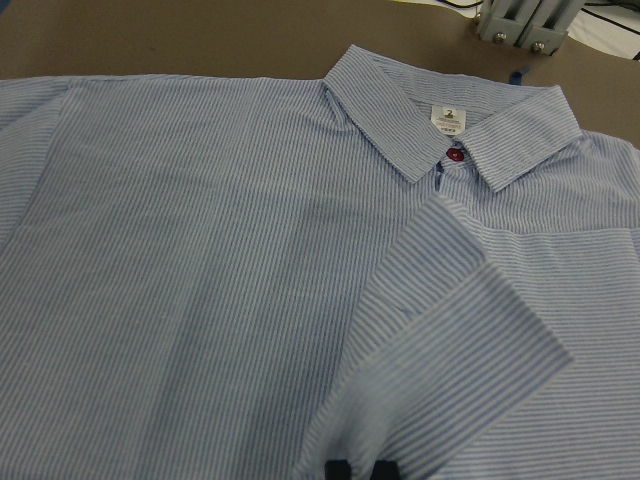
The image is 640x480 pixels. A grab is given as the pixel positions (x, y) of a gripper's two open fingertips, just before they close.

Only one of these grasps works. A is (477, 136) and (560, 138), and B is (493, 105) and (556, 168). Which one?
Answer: B

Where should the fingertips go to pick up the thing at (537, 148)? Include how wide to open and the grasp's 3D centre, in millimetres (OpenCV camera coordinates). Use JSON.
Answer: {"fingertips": [[489, 107], [552, 169]], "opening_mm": 65, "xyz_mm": [146, -74, 338]}

